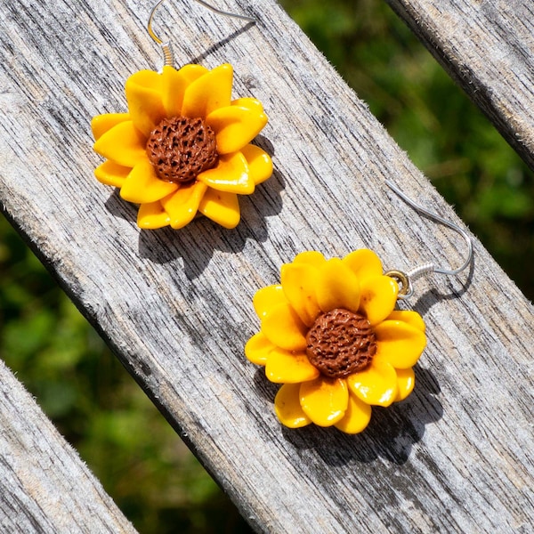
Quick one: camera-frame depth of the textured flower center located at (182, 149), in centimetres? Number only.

17.0

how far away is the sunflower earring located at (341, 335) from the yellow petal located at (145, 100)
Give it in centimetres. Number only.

4.7

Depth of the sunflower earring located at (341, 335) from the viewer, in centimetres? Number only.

16.7

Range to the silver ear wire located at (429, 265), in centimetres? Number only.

16.7

